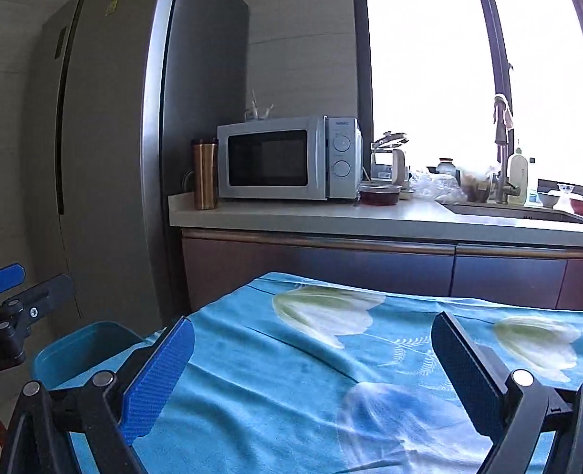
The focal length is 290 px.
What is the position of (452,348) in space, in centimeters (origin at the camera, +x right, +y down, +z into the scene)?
(5.6, 3.9, 8.6)

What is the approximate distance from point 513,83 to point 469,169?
23.84 inches

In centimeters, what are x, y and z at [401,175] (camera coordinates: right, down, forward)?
(38.6, -21.6, 96.4)

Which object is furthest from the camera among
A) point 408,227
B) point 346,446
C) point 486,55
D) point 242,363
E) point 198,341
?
point 486,55

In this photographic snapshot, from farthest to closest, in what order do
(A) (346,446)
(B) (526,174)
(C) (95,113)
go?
(B) (526,174) → (C) (95,113) → (A) (346,446)

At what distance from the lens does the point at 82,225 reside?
2.662ft

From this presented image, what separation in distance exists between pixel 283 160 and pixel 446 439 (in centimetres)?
80.7

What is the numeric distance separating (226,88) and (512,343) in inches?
46.82

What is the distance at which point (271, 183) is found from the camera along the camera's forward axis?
0.89m

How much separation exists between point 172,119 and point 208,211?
1.005 ft

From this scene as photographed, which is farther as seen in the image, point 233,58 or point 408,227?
point 233,58

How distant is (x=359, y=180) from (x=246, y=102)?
0.70m

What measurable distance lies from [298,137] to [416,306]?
60.6 cm

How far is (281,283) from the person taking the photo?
0.49 meters

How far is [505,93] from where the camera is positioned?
3.181 ft

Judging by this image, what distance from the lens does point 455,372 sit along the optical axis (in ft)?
0.27

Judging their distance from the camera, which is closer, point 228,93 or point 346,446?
point 346,446

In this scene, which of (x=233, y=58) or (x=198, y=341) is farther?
(x=233, y=58)

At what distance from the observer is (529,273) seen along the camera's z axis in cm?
53.4

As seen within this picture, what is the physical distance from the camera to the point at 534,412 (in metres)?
0.04

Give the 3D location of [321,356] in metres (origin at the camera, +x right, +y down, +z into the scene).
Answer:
(0.031, 0.128, 0.296)

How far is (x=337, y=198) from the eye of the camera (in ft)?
2.91

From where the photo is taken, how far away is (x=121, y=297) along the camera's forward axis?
0.82 meters
